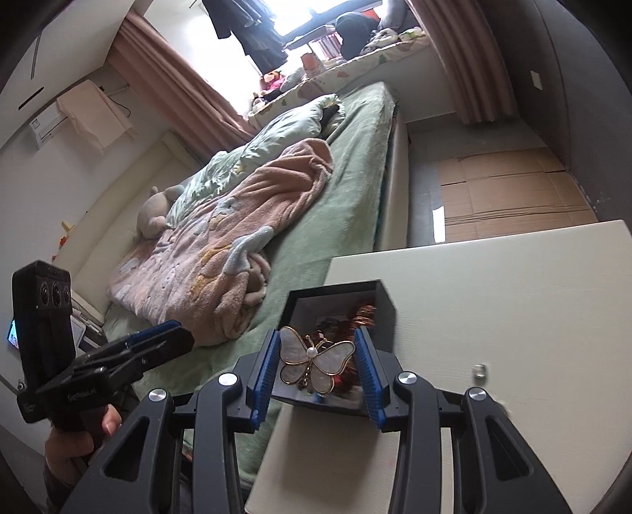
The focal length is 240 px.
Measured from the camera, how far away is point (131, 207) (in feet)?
5.463

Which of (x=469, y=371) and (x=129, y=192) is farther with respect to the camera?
(x=129, y=192)

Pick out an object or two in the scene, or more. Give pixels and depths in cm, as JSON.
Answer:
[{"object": "box", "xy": [385, 312], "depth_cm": 21.3}, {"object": "pearly butterfly brooch", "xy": [312, 362], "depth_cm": 11.8}]

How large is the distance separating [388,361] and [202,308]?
35.4 cm

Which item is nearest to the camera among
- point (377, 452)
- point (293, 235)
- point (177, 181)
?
point (377, 452)

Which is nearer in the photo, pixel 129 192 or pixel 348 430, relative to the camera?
pixel 348 430

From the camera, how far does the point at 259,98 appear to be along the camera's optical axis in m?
1.849

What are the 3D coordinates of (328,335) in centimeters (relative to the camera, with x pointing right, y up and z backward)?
(1.3, -6.6, -24.3)

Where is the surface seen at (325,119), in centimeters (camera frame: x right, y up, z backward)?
(3.3, 56.2, -78.3)

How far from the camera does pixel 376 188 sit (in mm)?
586

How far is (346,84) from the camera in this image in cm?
127.0

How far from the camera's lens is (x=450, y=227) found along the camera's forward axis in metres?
0.828

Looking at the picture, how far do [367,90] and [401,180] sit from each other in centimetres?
69.3

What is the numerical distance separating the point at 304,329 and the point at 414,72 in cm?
164.3

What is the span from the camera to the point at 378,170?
0.632 meters

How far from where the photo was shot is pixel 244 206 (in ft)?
1.682

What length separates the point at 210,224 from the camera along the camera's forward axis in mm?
541

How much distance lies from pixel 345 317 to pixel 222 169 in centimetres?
111.3
